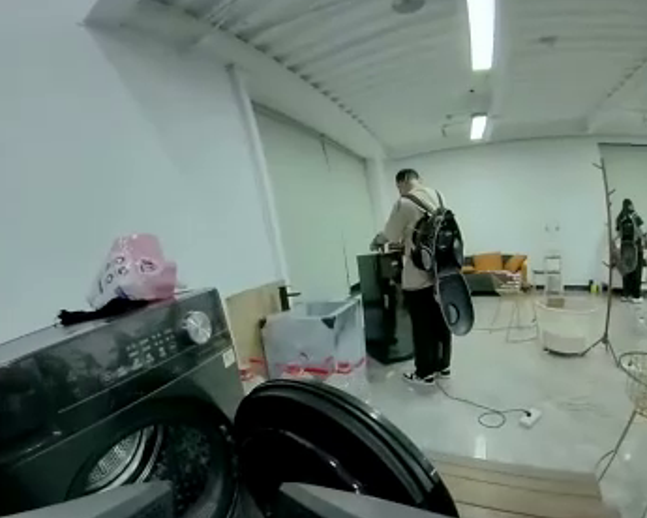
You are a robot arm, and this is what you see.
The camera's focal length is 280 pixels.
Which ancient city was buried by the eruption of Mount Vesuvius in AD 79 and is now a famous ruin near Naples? Pompeii
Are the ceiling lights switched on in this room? Yes, they're on.
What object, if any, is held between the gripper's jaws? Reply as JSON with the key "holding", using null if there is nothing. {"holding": null}
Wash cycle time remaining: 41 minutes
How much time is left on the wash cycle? 41 minutes
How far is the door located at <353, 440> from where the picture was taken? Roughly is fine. 1 foot
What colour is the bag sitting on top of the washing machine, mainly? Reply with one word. Pink
